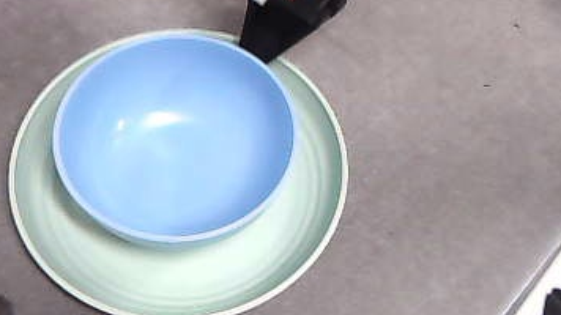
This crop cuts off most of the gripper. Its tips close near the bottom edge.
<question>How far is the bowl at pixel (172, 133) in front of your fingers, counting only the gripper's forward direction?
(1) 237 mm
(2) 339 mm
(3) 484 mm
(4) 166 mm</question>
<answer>(2) 339 mm</answer>
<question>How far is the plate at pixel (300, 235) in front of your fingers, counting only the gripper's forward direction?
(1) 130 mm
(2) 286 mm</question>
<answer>(2) 286 mm</answer>
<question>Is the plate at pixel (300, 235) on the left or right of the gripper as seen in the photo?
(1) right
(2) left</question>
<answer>(1) right</answer>
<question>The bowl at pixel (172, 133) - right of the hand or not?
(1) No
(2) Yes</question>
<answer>(1) No</answer>
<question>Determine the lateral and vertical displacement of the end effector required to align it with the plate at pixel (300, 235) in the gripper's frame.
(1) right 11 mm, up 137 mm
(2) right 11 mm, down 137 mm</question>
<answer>(2) right 11 mm, down 137 mm</answer>
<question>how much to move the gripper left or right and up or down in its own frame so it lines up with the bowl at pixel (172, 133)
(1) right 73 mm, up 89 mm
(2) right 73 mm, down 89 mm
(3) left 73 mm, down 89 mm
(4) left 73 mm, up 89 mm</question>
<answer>(3) left 73 mm, down 89 mm</answer>
